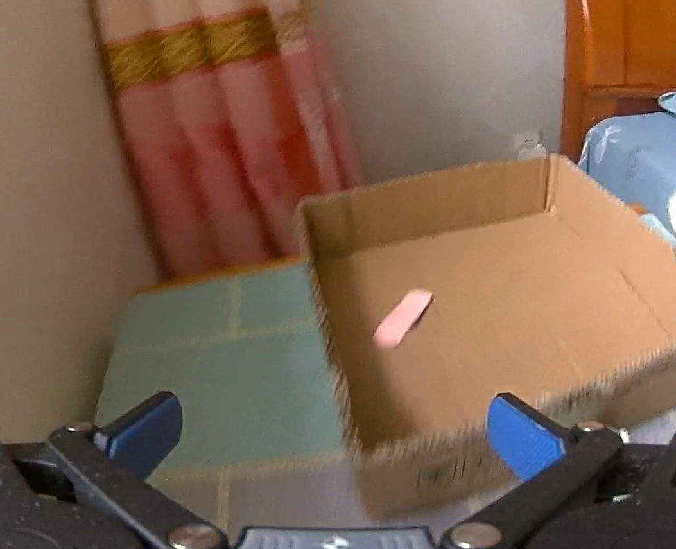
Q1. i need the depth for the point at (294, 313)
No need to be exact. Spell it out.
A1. thirty-nine centimetres

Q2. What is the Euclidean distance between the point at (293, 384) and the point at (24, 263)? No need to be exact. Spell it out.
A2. twenty-two centimetres

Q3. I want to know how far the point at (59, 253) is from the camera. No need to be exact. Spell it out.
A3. thirty-seven centimetres

